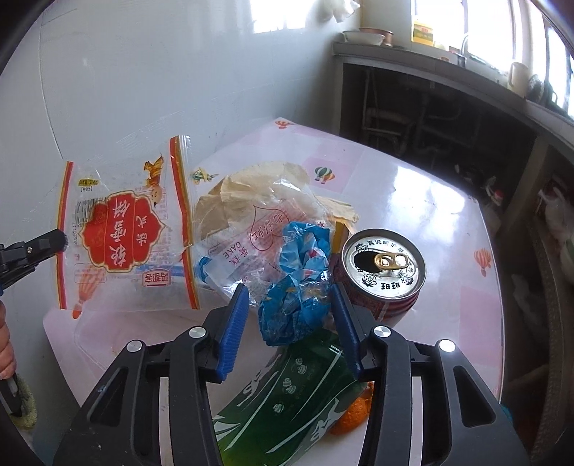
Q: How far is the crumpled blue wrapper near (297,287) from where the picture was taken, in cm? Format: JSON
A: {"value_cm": 12.0}
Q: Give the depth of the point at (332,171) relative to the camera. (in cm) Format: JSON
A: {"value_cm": 38.7}
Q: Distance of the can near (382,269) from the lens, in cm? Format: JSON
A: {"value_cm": 12.6}
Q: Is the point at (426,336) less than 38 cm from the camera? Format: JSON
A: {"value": true}
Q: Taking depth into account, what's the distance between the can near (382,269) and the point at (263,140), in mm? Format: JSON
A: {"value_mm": 464}
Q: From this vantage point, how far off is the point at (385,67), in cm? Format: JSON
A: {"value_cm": 73.1}
